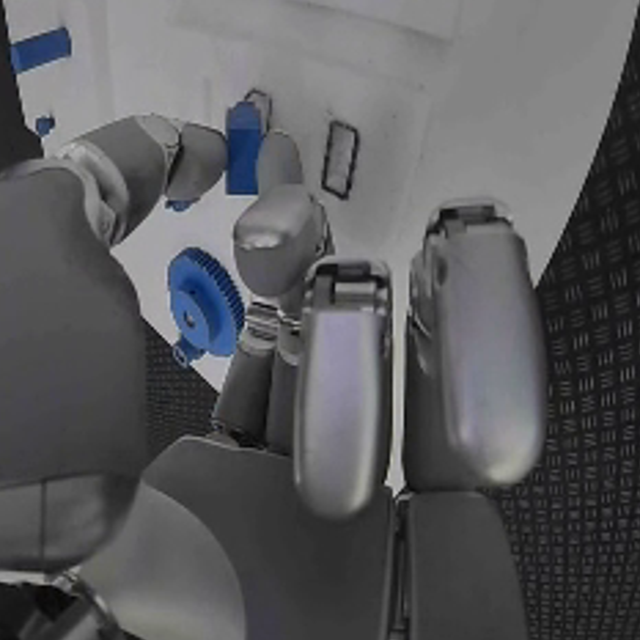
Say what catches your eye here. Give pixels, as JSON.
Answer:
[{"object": "small blue peg", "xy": [245, 149]}]

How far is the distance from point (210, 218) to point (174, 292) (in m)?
0.04

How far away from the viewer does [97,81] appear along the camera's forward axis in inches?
6.40

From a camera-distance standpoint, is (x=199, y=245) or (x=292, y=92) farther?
(x=199, y=245)

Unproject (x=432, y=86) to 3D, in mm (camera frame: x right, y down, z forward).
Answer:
(36, -53, 102)

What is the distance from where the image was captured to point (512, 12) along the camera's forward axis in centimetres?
8.1

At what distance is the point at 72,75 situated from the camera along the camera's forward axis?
168 millimetres

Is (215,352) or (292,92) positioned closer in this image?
(292,92)

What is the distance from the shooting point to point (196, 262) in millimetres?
184

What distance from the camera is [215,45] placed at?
12.3 cm

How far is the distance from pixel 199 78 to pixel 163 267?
0.375ft

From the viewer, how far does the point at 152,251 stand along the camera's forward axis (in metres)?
0.22

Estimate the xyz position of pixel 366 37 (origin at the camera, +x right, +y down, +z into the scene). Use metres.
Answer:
(0.018, -0.068, 0.103)

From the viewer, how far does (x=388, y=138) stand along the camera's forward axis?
0.11 metres

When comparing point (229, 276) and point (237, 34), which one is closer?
point (237, 34)

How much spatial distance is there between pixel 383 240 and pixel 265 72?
0.211 feet

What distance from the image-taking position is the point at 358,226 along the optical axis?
0.13 meters

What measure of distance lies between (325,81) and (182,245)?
122 mm
